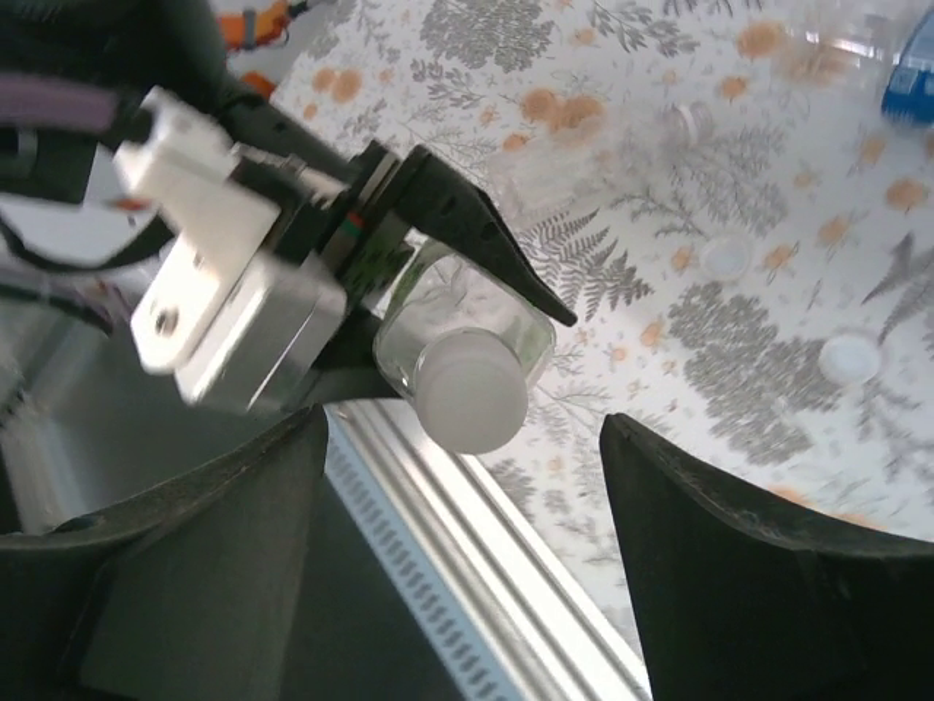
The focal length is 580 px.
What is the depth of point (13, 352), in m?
0.883
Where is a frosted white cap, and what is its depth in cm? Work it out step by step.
Location: (472, 393)
Edge pixels: (470, 332), (470, 453)
Span in the image = 453 − 332 = 121 px
Physical span ≈ 3.5 cm
Depth = focal length × physical span / span in the image = 580 × 3.5 / 121 = 16.8 cm
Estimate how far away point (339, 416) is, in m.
0.550
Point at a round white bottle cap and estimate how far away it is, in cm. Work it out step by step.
Location: (851, 357)
Edge pixels: (850, 333), (850, 386)
Span in the image = 386 − 333 = 53 px
Physical span ≈ 3.3 cm
Depth = focal length × physical span / span in the image = 580 × 3.3 / 53 = 36.1 cm
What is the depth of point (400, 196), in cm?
17.9
